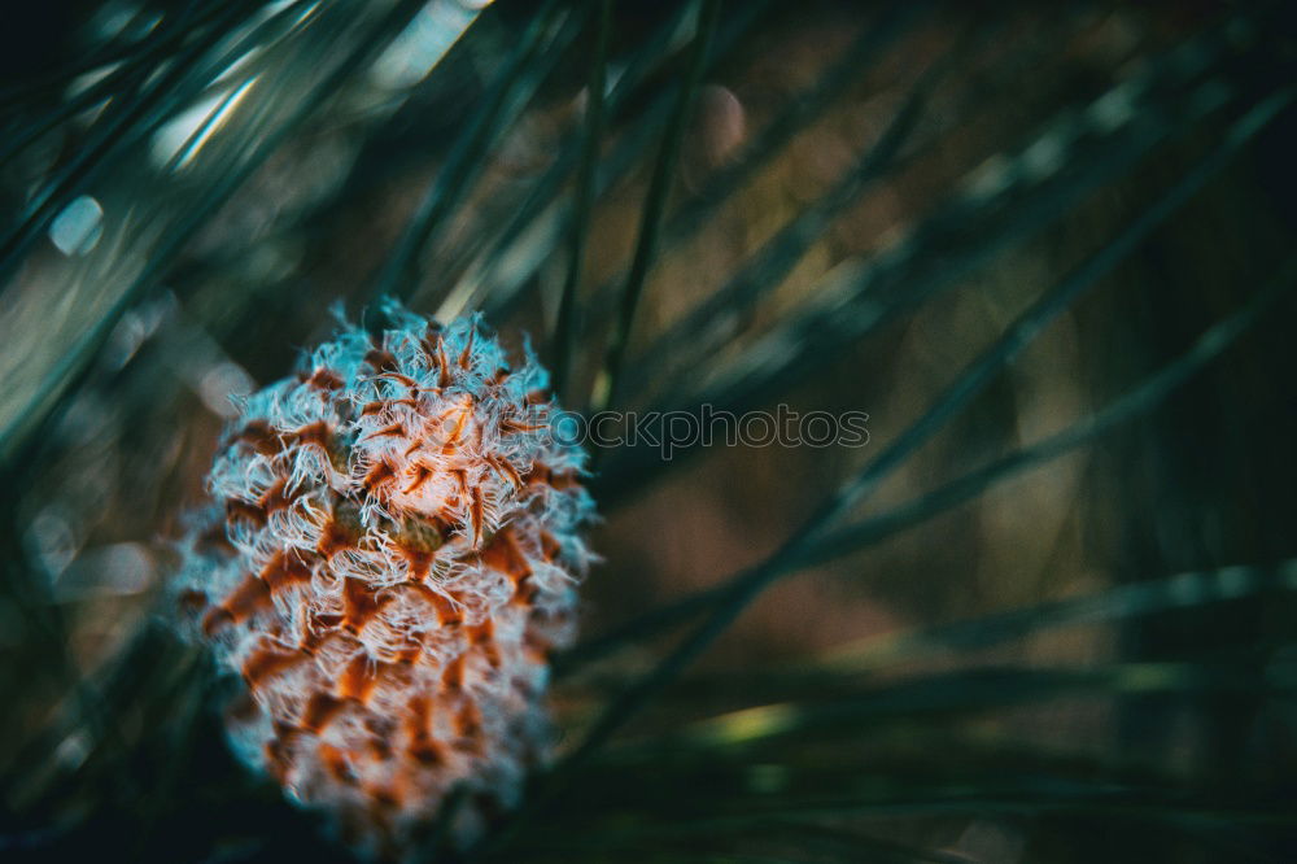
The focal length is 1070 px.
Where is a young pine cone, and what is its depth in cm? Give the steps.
Location: (393, 576)
Edges: (370, 852), (413, 315)
Apparent size = √((413 − 370)² + (852 − 315)²) = 539 px
Physical size ≈ 3.3 cm
Depth = focal length × physical size / apparent size = 1070 × 3.3 / 539 = 6.6 cm
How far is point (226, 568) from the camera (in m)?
0.069
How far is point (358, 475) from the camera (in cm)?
6.2
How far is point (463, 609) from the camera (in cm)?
6.4
